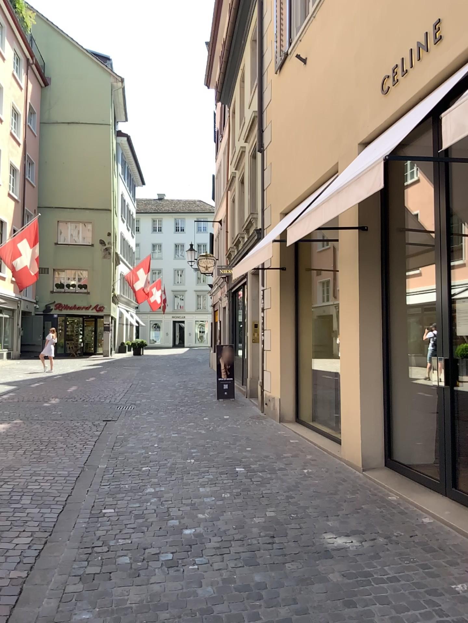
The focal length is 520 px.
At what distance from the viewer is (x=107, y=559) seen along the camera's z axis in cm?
344

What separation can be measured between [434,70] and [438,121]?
1.77 metres

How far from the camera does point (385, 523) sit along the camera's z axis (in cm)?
394

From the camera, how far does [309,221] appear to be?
4.51m

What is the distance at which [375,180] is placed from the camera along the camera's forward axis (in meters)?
3.69

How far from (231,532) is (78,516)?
130 centimetres

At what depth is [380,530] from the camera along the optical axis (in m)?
3.81

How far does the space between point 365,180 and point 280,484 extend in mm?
2890

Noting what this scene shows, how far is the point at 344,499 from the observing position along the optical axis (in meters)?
4.49

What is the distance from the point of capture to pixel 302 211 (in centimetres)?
469

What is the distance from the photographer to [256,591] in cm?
298

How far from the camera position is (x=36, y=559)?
136 inches

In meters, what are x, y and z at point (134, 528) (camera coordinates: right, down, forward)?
(-0.76, 1.66, 3.94)

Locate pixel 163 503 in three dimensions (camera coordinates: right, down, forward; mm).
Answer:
(-613, 1662, 4449)

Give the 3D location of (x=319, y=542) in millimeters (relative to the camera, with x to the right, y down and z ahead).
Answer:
(585, 1619, 3609)
